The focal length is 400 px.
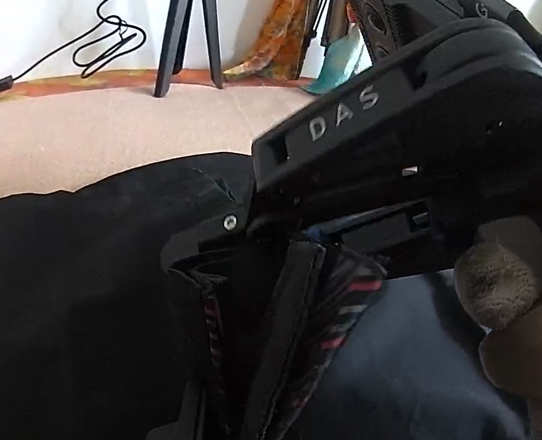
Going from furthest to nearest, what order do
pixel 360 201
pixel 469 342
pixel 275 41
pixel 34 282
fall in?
pixel 275 41 > pixel 469 342 > pixel 34 282 > pixel 360 201

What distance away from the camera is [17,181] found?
242mm

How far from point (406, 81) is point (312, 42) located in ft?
1.608

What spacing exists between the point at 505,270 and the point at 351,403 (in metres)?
0.085

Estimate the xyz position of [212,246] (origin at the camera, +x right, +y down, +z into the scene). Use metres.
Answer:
(-0.018, 0.008, 0.123)

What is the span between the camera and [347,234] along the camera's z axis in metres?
0.150

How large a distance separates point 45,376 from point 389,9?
0.186 m

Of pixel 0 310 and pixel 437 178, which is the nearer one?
pixel 437 178

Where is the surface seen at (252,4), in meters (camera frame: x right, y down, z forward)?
(-0.018, -0.297, 0.493)

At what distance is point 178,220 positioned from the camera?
21.1cm

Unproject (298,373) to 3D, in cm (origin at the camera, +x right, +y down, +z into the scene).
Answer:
(0.6, 3.0, 7.5)

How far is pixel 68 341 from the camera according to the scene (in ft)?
0.474

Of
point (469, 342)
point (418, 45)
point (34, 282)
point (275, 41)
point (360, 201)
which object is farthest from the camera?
point (275, 41)

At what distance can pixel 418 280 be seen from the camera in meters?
0.216

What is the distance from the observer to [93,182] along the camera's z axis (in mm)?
253

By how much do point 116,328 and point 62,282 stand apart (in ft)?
0.130

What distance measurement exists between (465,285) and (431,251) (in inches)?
1.18

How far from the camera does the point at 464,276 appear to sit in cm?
10.8

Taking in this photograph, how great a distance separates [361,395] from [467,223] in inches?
3.32

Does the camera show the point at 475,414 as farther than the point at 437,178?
Yes

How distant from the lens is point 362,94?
90 millimetres

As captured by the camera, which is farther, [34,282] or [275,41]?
[275,41]

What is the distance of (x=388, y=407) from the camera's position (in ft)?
0.489
